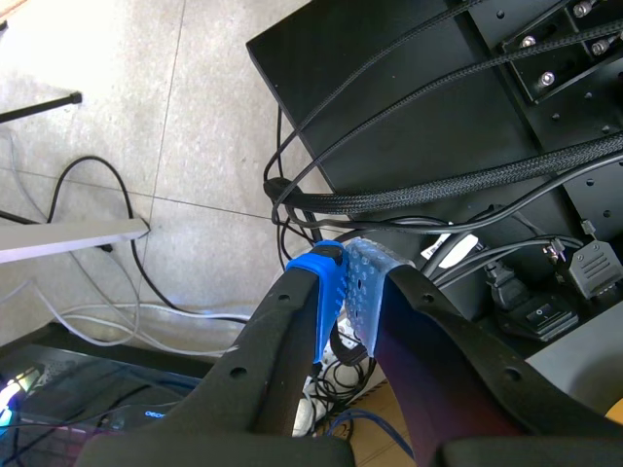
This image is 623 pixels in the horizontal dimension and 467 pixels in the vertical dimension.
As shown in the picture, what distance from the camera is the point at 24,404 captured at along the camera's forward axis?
0.783 m

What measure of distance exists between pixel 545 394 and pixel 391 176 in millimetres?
266

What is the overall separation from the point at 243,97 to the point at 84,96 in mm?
336

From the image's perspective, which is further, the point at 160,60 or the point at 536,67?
the point at 160,60

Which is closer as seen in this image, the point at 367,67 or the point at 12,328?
the point at 367,67

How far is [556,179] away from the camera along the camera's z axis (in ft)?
0.887

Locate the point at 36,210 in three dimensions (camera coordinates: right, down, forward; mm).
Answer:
(-607, -66, 825)

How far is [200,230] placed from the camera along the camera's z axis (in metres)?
0.834

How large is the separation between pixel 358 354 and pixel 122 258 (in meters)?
0.658

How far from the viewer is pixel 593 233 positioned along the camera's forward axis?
30.9 cm

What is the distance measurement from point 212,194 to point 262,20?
372mm

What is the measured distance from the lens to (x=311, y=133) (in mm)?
308

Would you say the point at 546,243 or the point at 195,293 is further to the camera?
the point at 195,293

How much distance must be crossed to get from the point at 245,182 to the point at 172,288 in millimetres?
288

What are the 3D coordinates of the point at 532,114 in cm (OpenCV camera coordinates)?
(17.3, -10.1, 30.2)

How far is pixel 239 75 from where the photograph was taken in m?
0.793

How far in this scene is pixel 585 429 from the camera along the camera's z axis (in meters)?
0.054

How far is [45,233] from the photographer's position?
54.5cm

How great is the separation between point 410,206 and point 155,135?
2.235 feet

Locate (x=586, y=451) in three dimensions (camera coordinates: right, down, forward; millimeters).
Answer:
(32, 25, 44)

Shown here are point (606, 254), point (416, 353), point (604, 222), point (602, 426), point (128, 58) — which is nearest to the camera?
point (602, 426)

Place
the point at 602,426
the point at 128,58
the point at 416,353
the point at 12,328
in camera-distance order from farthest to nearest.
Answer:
the point at 12,328, the point at 128,58, the point at 416,353, the point at 602,426

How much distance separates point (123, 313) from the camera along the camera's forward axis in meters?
0.857
